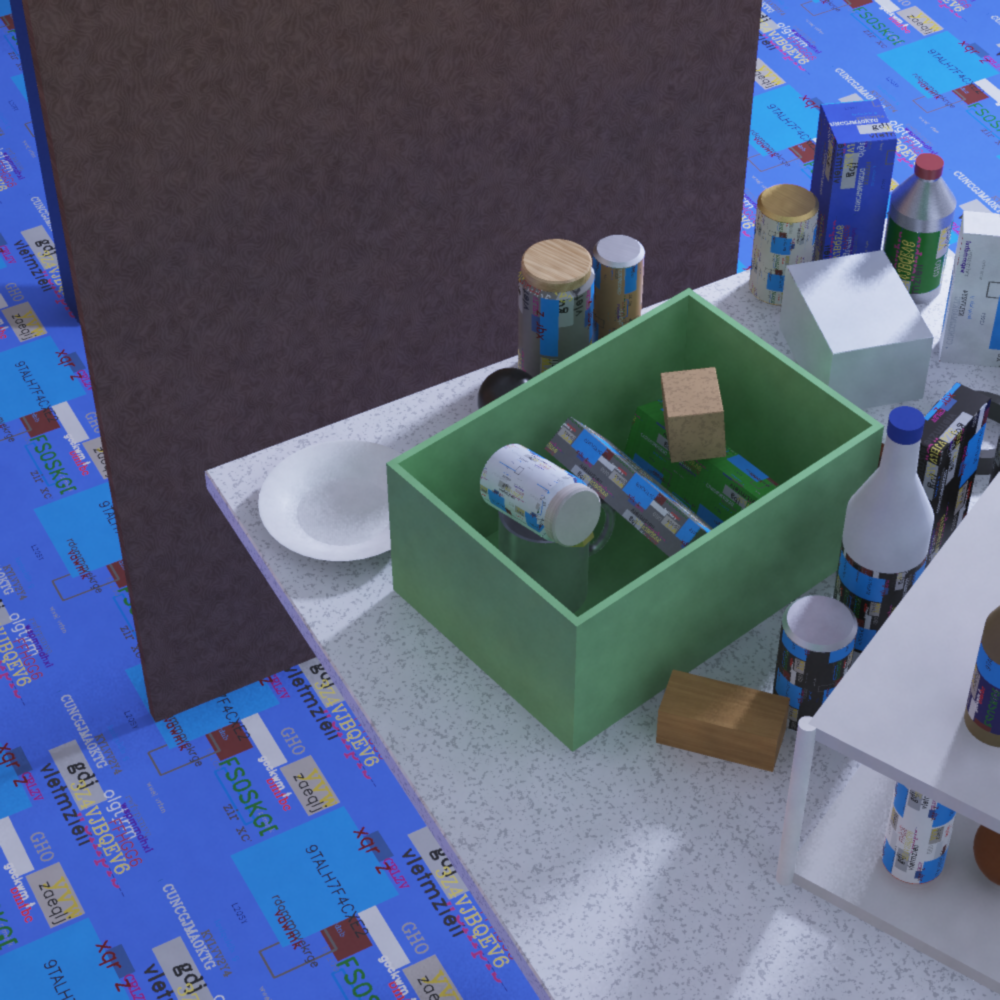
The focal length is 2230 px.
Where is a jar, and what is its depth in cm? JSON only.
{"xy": [540, 495], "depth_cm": 198.1}
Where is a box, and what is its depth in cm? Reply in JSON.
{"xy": [626, 487], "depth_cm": 205.7}
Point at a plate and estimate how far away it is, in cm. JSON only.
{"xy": [330, 500], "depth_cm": 222.7}
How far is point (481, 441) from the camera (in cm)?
209.3
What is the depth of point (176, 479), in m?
2.713
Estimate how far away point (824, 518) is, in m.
2.081
